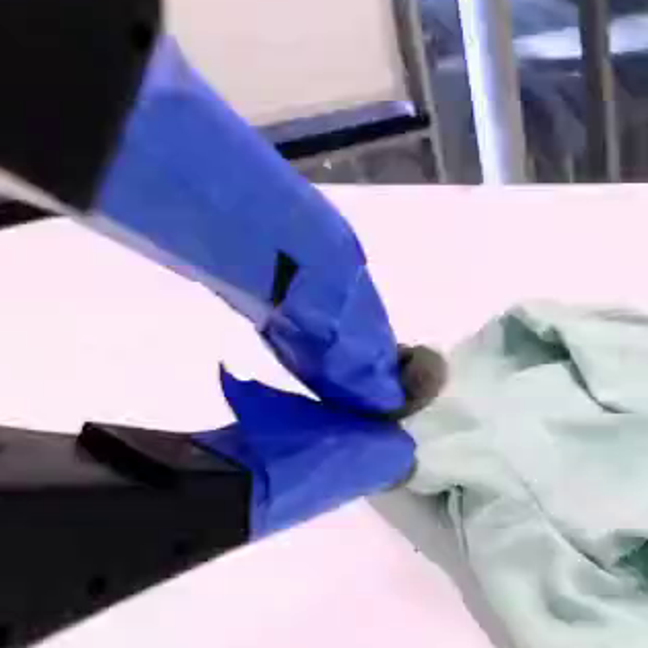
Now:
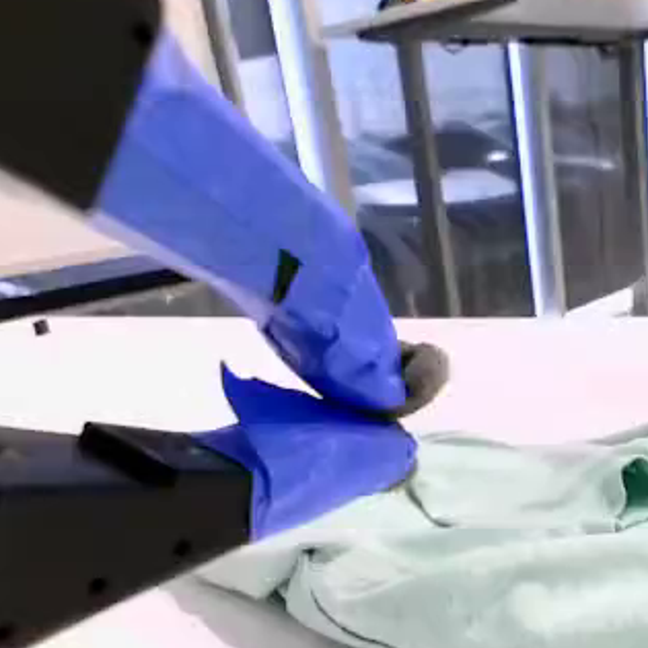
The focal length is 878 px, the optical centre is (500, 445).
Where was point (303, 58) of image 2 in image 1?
out of view
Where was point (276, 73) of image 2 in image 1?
out of view
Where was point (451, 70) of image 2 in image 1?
out of view
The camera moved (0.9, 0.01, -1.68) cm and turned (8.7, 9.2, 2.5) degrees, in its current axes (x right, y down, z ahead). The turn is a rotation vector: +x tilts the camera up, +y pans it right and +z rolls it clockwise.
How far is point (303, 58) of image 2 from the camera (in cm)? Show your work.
In image 1: out of view, so can't triangulate
Estimated depth ≈ 203.1 cm
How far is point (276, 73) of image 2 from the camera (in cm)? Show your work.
In image 1: out of view, so can't triangulate
Estimated depth ≈ 203.5 cm
